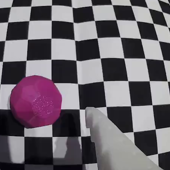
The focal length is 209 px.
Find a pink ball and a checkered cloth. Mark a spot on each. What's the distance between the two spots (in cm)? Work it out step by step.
Pink ball: at (36, 101), depth ≈ 11.7 cm
Checkered cloth: at (113, 45), depth ≈ 16.9 cm
Offset in the image plane ≈ 6.9 cm
Depth offset = 16.9 - 11.7 = 5.2 cm
Total distance = √(offset in the image plane² + depth offset²) = √(6.9² + 5.2²) = 8.6 cm
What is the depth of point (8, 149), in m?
0.134
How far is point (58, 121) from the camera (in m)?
0.144
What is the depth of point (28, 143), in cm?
13.7
